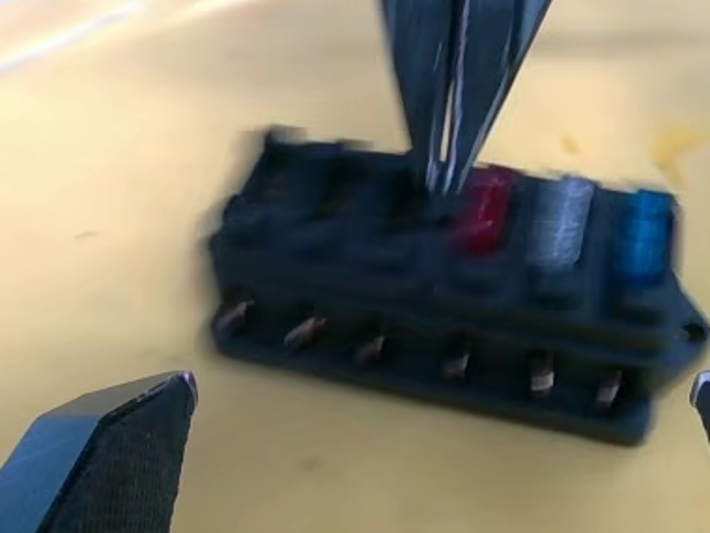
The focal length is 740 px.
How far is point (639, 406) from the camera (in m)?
0.15
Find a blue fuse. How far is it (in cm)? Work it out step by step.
Location: (639, 234)
Edges: (619, 239), (675, 239)
Apparent size = 675 - 619 = 56 px
Physical size ~ 1.1 cm
Depth = focal length * physical size / apparent size = 740 * 1.1 / 56 = 14.5 cm
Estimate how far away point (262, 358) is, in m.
0.16
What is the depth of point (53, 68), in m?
0.23
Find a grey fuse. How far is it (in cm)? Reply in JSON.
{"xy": [567, 225], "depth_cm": 14.7}
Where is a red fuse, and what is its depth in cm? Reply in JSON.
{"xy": [486, 210], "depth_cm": 14.9}
